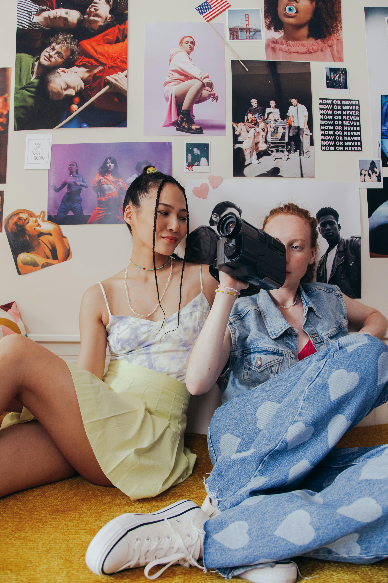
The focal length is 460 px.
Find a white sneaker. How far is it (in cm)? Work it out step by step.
Pixel: (149, 540)
Endpoints: (85, 557), (207, 519)
Apparent size = √((207 - 85)² + (557 - 519)²) = 128 px
Actual size ≈ 25.5 cm
Distance = focal length × actual size / apparent size = 460 × 25.5 / 128 = 91.6 cm
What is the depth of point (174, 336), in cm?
136.5
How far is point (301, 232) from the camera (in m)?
1.354
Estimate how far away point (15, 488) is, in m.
1.142
